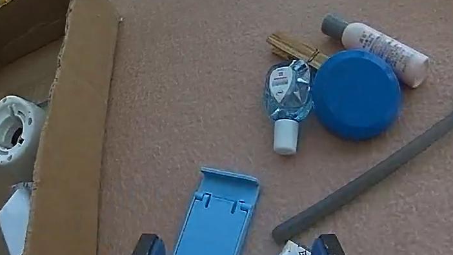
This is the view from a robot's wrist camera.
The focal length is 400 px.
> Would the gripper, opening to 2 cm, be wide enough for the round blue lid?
No.
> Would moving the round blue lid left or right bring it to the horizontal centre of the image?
left
